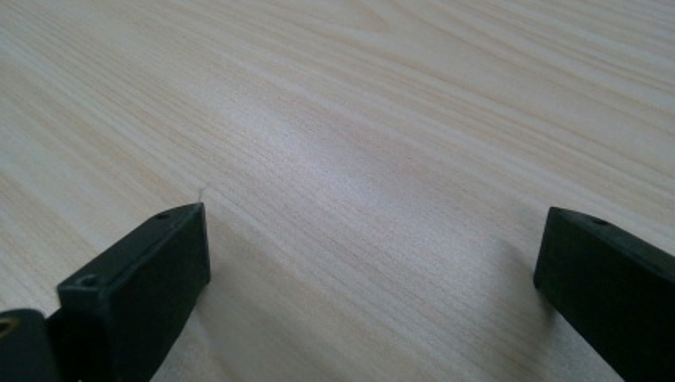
| sensor-to-spot at pixel [277, 169] distance | 11.5 cm |
| the spot at pixel [500, 191] camera depth | 11.1 cm |
| the spot at pixel [468, 201] to the spot at pixel [46, 360] straight line | 10.4 cm |
| 3D dist the spot at pixel [132, 191] to the spot at pixel [495, 314] | 11.5 cm |
